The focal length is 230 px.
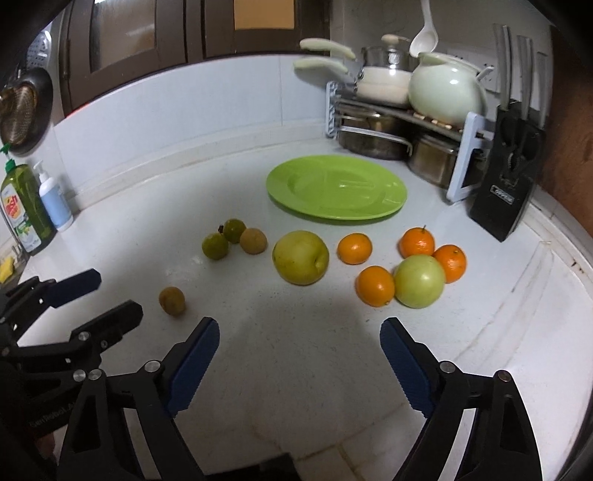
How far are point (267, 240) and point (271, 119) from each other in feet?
1.330

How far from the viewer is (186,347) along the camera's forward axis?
0.078 m

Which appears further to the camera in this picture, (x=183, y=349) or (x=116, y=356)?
(x=116, y=356)

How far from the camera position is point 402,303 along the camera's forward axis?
0.197 m

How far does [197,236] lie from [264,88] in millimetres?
413

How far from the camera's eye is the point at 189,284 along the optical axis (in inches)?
8.51

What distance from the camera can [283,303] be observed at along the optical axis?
0.662 feet

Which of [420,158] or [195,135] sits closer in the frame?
[420,158]

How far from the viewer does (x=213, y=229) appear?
0.282 meters

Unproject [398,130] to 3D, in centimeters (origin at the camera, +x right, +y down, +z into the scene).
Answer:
(21.3, -27.2, 41.2)

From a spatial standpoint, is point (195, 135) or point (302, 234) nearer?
point (302, 234)

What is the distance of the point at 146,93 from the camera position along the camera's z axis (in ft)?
1.036

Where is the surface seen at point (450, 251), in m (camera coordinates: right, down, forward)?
(0.155, -0.003, 0.200)

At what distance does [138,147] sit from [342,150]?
491mm

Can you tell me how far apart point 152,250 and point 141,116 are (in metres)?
0.353

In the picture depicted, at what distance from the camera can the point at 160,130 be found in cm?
39.1

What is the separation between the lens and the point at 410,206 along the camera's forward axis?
32.6 centimetres

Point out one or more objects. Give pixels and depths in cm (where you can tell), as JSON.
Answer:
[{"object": "white-blue pump bottle", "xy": [53, 199]}, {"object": "green plate", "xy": [335, 192], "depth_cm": 33.9}]
